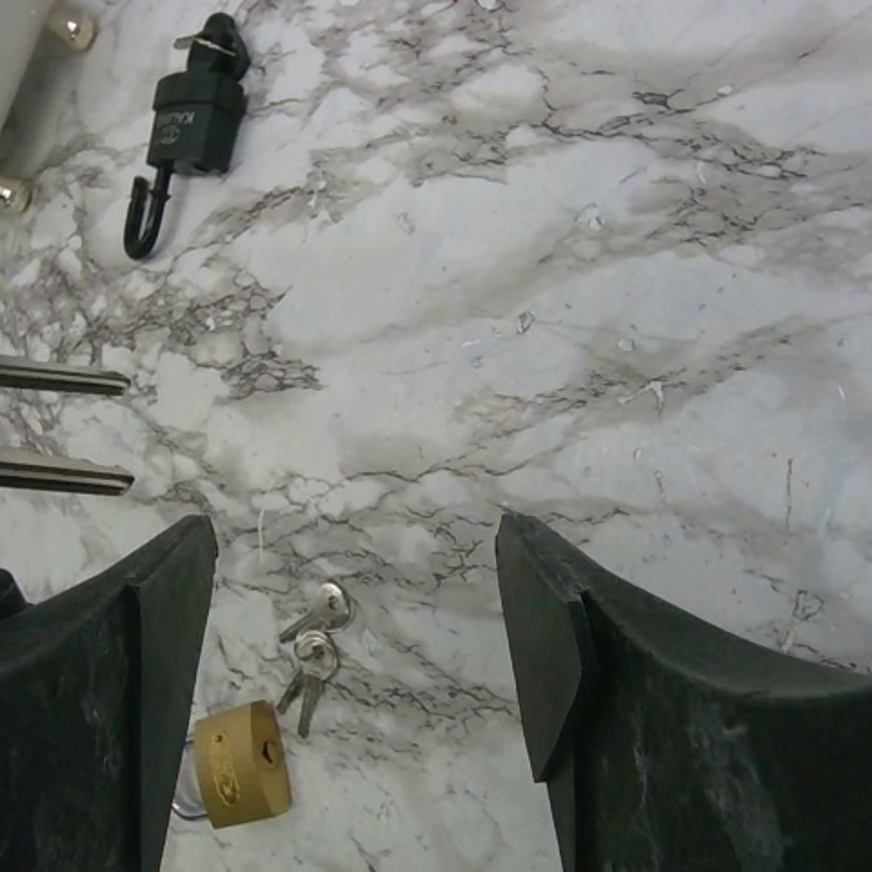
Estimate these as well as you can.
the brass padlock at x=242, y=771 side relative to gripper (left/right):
left
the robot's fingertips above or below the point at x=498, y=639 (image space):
above
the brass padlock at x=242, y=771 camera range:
12.1 inches
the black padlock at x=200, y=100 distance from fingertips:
12.5 inches
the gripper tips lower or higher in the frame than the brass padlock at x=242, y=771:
higher
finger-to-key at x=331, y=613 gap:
6.8 inches
